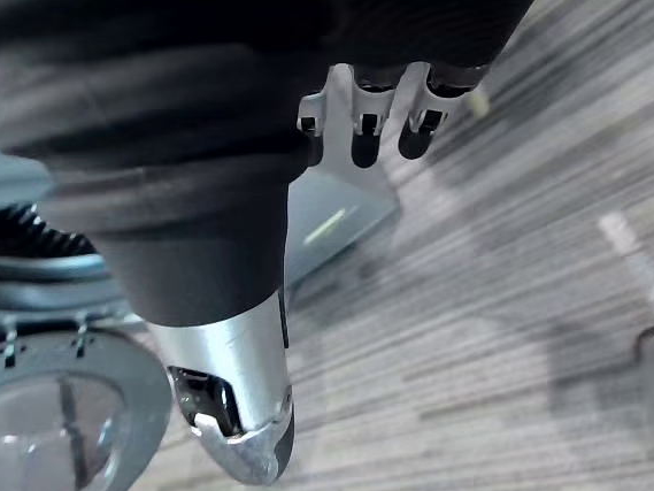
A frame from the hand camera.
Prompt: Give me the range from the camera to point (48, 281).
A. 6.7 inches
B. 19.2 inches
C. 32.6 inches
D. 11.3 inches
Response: B

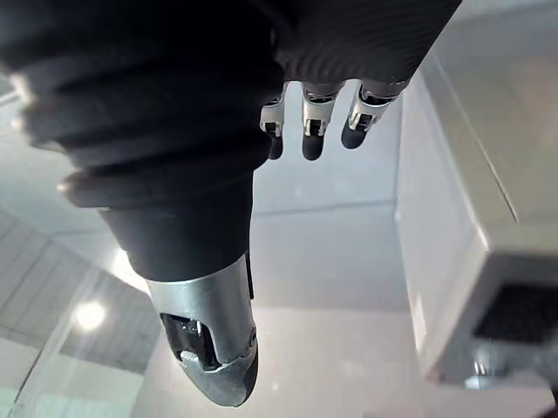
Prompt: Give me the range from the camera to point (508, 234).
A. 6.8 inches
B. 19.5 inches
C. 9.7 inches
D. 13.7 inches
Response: A

